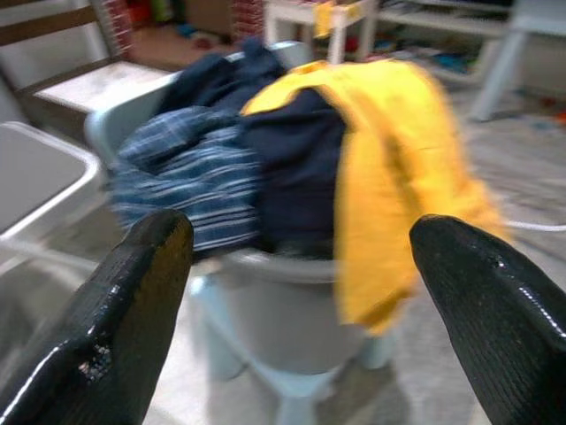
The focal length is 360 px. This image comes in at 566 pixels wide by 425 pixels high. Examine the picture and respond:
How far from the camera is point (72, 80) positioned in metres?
1.033

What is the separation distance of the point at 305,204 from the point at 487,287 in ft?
0.751

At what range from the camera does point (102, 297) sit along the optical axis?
0.200 feet

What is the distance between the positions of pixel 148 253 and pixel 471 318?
69 mm

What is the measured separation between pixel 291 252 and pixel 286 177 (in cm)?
6.7

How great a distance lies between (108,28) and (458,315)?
1379 millimetres

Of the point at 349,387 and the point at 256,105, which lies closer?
the point at 256,105

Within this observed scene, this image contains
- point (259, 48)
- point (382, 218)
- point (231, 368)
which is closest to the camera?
point (382, 218)

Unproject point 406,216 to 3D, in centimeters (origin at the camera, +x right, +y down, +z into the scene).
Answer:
(9.8, 0.2, 29.7)

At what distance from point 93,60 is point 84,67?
158mm

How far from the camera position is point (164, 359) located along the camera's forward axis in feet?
0.276

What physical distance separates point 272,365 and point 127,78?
35.81 inches

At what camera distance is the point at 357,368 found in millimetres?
871

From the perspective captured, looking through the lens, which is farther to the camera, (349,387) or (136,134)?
(349,387)

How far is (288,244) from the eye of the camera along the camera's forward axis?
0.312 m

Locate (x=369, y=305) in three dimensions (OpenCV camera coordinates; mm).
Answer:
(68, 76, 299)

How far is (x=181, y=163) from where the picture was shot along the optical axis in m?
0.314

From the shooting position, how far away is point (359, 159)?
300mm

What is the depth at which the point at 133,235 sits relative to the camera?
8.0 centimetres

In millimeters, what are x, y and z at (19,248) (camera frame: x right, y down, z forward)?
(-447, 56, 596)

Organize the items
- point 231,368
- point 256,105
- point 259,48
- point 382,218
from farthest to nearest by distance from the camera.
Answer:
point 231,368, point 259,48, point 256,105, point 382,218

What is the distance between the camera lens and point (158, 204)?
297mm

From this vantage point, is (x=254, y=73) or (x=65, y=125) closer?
(x=254, y=73)
